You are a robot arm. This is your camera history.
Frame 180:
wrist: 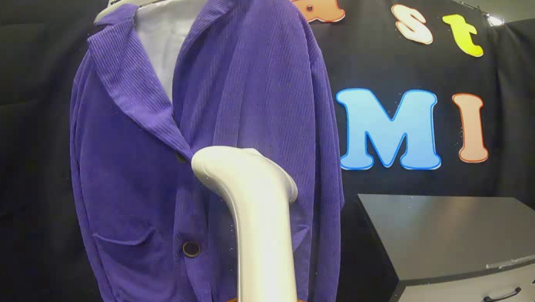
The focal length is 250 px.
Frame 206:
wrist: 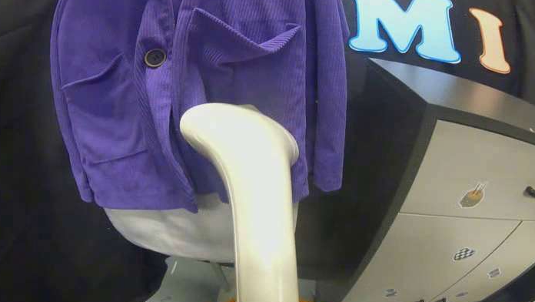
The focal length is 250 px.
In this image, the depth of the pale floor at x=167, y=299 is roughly 88 centimetres.
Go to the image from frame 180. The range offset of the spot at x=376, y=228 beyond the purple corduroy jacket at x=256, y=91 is 10 centimetres.
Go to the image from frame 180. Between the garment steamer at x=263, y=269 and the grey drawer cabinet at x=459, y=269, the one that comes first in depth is the garment steamer.
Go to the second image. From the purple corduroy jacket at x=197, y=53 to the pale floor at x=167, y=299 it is 116 centimetres.
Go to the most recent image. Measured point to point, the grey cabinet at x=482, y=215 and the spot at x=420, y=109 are 20 centimetres apart.
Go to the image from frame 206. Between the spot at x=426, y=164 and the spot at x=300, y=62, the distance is 17 centimetres.
